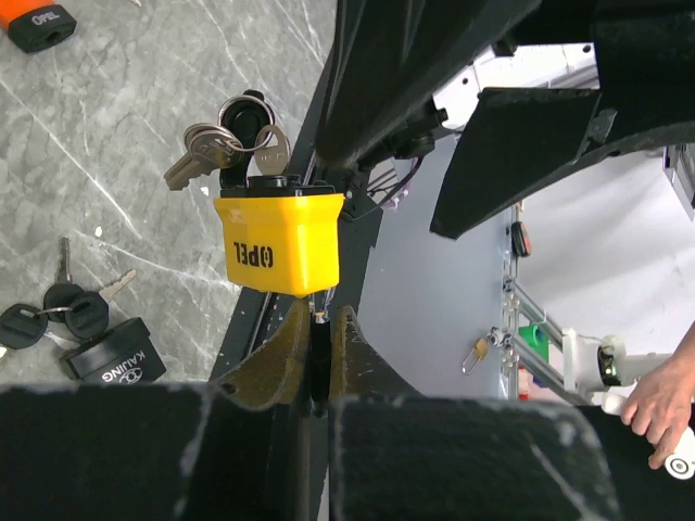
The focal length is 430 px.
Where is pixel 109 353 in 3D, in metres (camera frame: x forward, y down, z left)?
(0.292, 0.062, 0.164)

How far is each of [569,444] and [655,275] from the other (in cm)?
154.7

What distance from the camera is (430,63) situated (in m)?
0.11

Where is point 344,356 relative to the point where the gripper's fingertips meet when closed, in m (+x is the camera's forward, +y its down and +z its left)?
(-0.054, 0.003, -0.006)

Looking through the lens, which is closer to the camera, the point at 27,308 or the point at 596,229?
the point at 27,308

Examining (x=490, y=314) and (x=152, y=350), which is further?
(x=490, y=314)

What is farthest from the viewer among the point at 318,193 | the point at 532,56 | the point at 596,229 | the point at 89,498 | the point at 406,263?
the point at 596,229

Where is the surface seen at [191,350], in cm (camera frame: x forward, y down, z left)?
(36.6, 7.5, 13.3)

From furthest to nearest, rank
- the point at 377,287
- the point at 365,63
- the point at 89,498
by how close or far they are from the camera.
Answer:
the point at 377,287 > the point at 365,63 > the point at 89,498

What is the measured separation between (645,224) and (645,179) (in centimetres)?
17.3

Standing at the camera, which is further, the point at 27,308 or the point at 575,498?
the point at 27,308

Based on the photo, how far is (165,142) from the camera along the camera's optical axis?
1.271 ft

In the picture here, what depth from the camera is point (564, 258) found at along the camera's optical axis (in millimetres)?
1301

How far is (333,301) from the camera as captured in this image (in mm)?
495

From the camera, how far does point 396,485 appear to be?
0.099 ft

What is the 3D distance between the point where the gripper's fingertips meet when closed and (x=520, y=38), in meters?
0.14

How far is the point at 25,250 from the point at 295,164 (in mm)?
291

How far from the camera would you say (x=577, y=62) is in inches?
15.77

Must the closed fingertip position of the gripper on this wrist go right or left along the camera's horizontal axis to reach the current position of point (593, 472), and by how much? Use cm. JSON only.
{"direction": "right", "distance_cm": 2.5}

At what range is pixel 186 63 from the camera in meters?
0.42

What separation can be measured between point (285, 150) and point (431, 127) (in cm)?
35.3

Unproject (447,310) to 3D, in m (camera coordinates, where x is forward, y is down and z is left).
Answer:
(0.678, 0.076, -0.162)

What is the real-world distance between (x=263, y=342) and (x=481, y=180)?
0.964ft

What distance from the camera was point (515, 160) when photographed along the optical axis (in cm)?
18.2

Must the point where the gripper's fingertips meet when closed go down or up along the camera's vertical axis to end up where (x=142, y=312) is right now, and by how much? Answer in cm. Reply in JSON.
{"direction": "down", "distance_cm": 2.2}

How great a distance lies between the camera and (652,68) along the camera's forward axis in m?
0.15

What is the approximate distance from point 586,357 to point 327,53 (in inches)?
33.81
